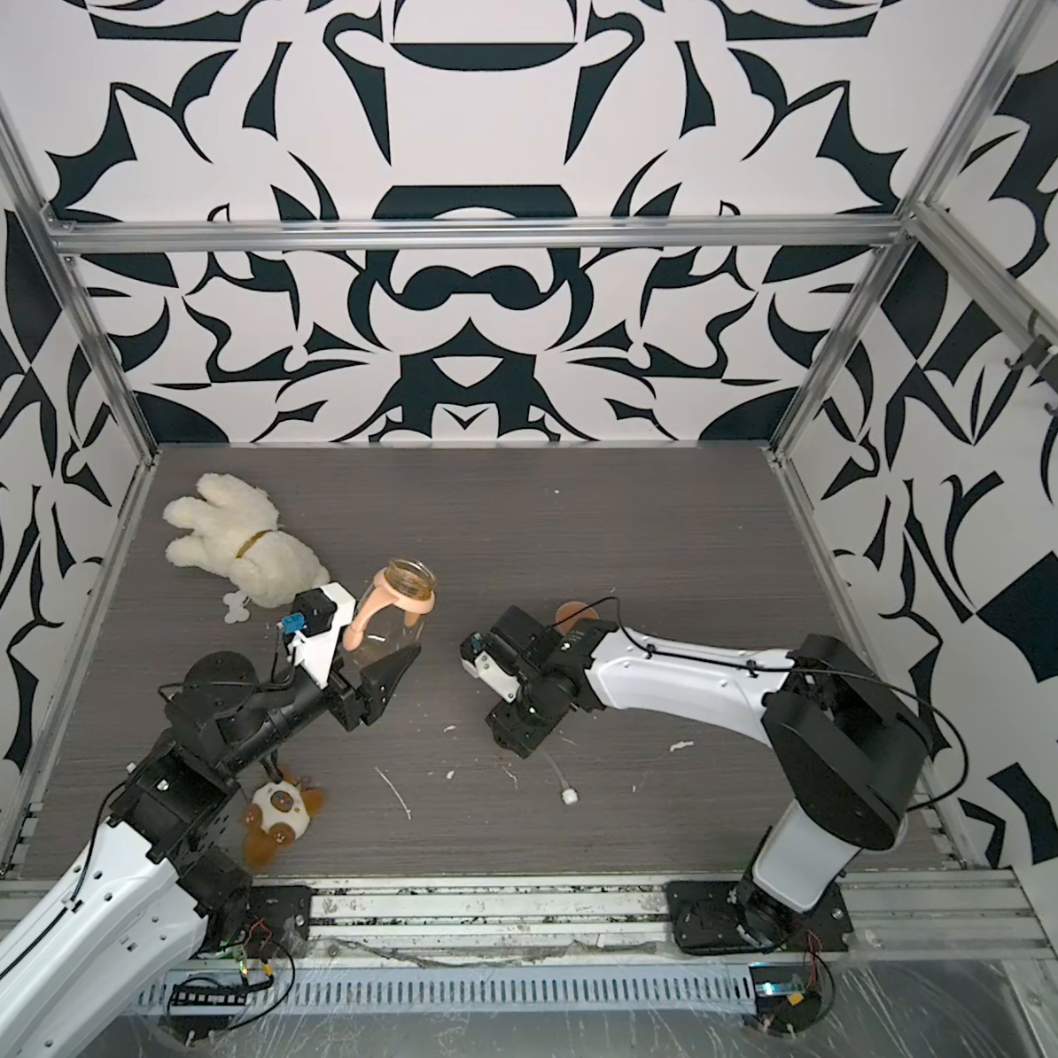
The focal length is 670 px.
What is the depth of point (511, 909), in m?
0.768
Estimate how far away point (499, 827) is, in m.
0.827
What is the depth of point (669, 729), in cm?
90.3
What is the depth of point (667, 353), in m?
1.145
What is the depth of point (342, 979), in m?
0.720
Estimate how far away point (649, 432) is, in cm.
126.5
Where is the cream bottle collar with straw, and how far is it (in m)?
(569, 795), 0.835 m
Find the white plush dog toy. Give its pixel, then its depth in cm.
(236, 534), 98.0 cm
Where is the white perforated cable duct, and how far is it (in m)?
(602, 989), 0.719 m
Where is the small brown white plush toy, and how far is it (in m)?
(281, 812), 0.805 m
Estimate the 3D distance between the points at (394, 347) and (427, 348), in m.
0.054
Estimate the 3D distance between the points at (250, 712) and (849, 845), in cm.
46.2
